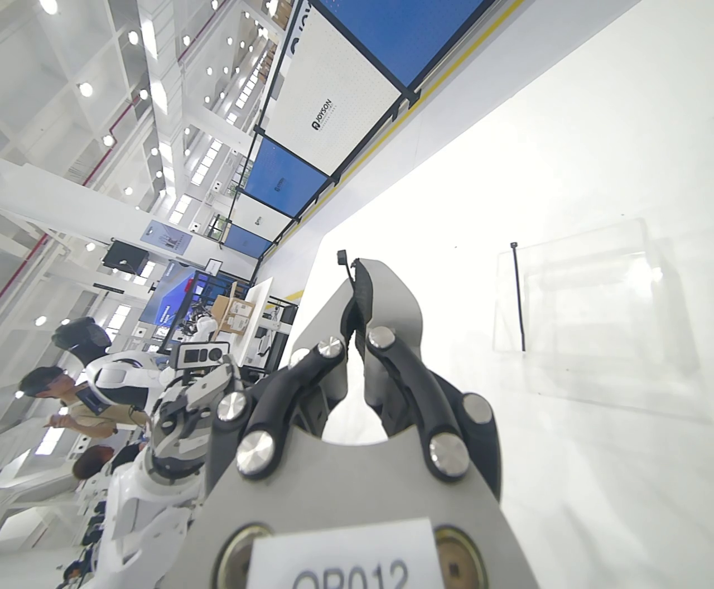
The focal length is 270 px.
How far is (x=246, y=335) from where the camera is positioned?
5.420 ft

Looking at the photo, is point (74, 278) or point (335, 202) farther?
point (74, 278)

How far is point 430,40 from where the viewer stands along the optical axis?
186.2cm

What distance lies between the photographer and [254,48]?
5.309m

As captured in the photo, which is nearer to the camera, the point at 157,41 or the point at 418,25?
the point at 418,25

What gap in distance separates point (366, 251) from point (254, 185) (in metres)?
3.742

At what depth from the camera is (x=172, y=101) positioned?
4.698 metres

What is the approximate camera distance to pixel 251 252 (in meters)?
5.277

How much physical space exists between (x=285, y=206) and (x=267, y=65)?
384.8 cm

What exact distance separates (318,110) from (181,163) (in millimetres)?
4661

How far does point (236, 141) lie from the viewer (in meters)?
5.448

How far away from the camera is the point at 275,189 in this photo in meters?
3.644

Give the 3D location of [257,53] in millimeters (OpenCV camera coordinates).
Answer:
(-2267, -4945, 5353)

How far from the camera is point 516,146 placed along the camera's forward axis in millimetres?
312

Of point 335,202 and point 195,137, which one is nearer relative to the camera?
point 335,202

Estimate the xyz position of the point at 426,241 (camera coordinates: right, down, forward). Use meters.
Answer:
(0.100, -0.063, 0.389)

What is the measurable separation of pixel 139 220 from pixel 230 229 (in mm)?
1556
